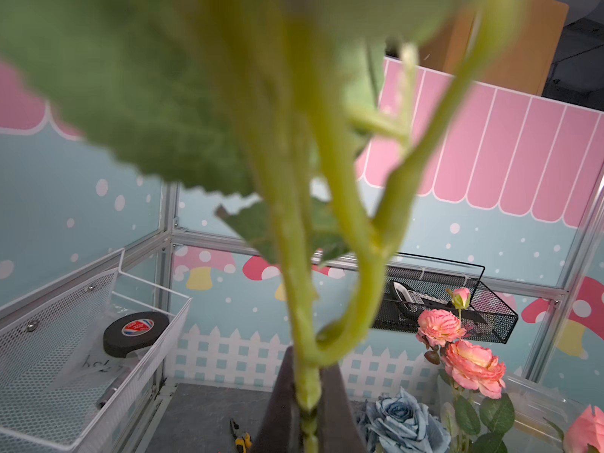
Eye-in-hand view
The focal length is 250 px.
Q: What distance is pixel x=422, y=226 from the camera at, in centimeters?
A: ~74.3 cm
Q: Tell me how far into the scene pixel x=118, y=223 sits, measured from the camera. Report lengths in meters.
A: ~0.497 m
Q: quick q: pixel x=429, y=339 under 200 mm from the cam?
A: no
